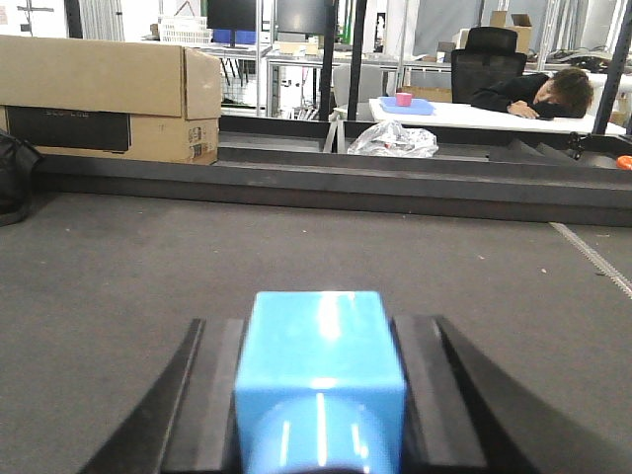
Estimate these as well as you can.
Please tell me the depth of the plastic bag at (395, 141) as seen from the camera. Report lengths in centimeters. about 156.0 cm
I want to know how far the edge rail at (395, 189) is from the camera. Report lengths in centimeters. about 91.4 cm
Depth check: which is nearer the camera, point (556, 413) or point (445, 306)? point (556, 413)
Which of point (22, 255) and point (117, 382) is at the greater distance from the camera? point (22, 255)
